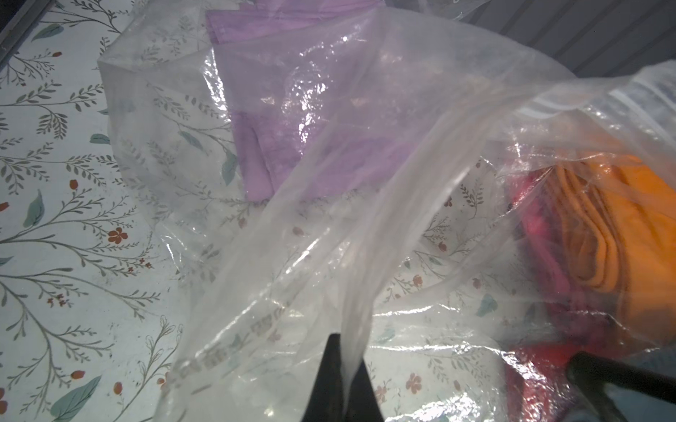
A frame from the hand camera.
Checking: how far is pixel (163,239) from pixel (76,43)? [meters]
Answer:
0.24 m
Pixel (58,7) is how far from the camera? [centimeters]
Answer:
28 cm
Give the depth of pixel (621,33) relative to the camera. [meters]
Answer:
0.37 m
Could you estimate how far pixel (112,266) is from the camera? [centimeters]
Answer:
22 cm
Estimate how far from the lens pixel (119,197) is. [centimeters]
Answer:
24 cm
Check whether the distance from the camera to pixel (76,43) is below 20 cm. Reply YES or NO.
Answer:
NO
